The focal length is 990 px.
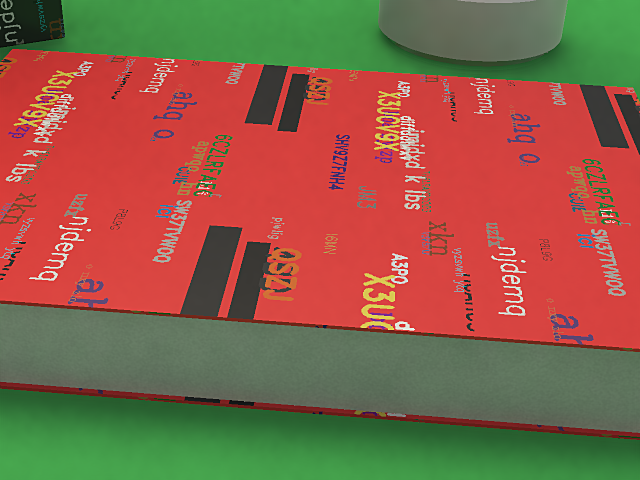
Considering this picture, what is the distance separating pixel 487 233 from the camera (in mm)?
274

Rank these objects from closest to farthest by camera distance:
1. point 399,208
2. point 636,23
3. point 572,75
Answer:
point 399,208 < point 572,75 < point 636,23

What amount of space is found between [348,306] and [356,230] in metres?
0.036

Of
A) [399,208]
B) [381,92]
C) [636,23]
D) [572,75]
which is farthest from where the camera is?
[636,23]

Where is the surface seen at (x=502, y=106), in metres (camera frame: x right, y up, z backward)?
(0.064, 0.047, -0.346)

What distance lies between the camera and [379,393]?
0.248 metres

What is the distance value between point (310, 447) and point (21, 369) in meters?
0.077

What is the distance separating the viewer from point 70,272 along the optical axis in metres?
0.251

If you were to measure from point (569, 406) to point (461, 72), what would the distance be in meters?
0.231

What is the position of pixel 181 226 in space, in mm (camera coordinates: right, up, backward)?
(-38, 4, -272)

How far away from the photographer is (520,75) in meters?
0.444

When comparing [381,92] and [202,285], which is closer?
[202,285]

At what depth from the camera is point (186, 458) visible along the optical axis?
236 millimetres

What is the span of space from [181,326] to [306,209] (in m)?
0.058

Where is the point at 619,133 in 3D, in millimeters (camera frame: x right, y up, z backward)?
(100, 36, -331)

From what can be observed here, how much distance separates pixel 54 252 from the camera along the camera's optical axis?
0.848 ft

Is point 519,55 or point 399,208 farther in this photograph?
point 519,55

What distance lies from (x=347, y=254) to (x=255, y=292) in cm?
3.0

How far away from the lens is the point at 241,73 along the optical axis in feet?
1.192

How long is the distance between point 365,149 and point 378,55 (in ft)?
0.511

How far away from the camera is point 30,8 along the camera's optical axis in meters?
0.449

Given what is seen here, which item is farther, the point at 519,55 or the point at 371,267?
the point at 519,55

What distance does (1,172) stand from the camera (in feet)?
0.965
